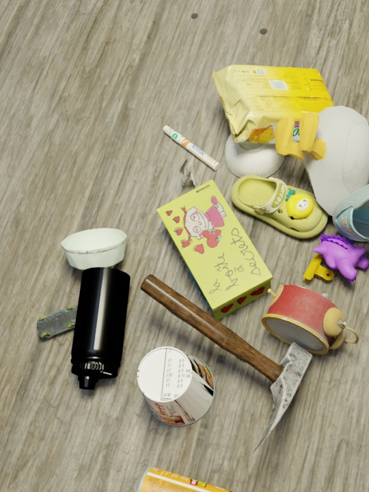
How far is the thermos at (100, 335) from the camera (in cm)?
108.0
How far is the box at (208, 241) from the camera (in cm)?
111.4
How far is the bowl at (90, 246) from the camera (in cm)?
114.0
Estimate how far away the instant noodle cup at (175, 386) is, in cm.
100.8
